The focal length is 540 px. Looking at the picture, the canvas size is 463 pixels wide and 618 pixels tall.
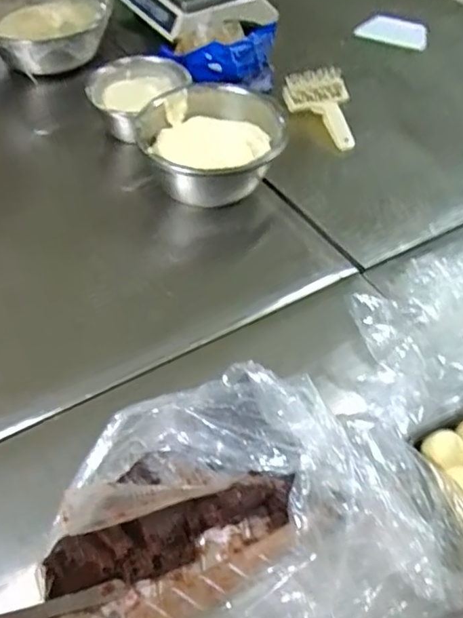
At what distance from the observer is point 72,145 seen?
4.190ft

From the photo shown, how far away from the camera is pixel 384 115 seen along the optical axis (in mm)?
1191

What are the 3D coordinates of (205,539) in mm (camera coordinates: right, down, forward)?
(-31, 273, 602)

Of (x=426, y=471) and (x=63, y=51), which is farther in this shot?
(x=63, y=51)

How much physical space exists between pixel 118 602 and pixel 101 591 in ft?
0.07

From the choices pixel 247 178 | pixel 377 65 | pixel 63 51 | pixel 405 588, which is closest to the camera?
pixel 405 588

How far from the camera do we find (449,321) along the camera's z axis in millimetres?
754

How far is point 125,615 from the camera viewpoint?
52.8cm

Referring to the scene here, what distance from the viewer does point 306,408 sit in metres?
0.61

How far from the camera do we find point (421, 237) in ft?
3.24

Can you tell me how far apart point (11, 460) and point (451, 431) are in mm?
553

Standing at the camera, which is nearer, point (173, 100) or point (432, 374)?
point (432, 374)

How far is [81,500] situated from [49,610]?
0.424ft

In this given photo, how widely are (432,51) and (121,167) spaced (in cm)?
81.1

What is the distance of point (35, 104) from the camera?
1.29m

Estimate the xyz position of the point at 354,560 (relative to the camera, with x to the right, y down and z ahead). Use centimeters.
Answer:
(12.9, 27.3, 57.4)

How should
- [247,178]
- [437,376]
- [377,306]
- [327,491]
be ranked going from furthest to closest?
1. [247,178]
2. [377,306]
3. [437,376]
4. [327,491]

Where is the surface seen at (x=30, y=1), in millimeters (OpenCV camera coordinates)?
(-470, -687, 1294)

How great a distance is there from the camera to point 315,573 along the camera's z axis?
22.74 inches

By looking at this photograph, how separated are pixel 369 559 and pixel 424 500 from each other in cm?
8.7

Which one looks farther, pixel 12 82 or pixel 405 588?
pixel 12 82

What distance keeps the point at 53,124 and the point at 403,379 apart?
3.155 ft

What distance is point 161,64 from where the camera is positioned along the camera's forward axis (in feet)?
3.76
